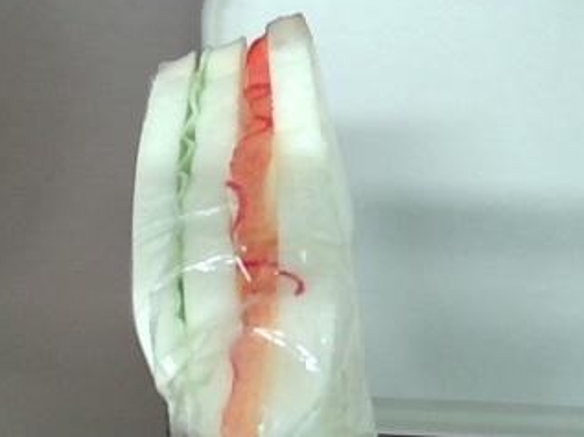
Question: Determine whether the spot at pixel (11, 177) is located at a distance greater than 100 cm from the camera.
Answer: No

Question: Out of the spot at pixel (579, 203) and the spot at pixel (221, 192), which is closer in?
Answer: The spot at pixel (221, 192)

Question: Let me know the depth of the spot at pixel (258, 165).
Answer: Approx. 17 cm

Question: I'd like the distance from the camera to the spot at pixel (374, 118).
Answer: Approx. 39 cm

